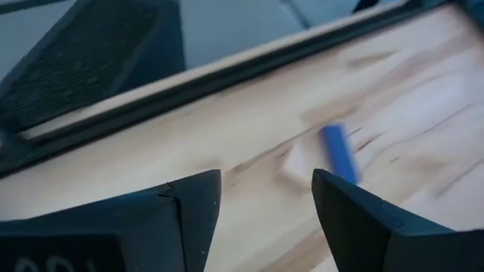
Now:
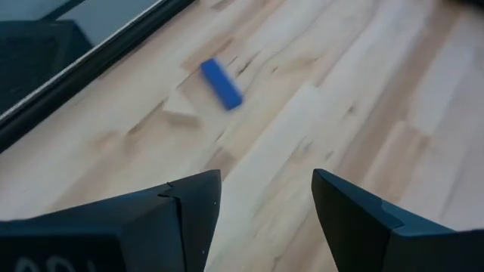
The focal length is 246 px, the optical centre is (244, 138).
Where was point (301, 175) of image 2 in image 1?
out of view
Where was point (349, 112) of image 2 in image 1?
hidden
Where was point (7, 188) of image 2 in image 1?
[96, 181]
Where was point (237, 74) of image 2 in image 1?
[357, 149]
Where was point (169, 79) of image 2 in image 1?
[286, 125]
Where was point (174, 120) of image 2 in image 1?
[282, 177]
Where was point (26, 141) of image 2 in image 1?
[128, 135]
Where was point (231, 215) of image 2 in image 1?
out of view
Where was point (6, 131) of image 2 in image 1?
[116, 119]
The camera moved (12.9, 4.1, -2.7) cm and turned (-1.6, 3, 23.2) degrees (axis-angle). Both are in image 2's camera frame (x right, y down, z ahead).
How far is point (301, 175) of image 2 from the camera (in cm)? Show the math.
Same point in image 1: out of view, so can't triangulate
Depth by eye ≈ 29.1 cm
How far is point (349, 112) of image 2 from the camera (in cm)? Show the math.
Same point in image 1: hidden, so can't triangulate
Depth by eye ≈ 32.7 cm
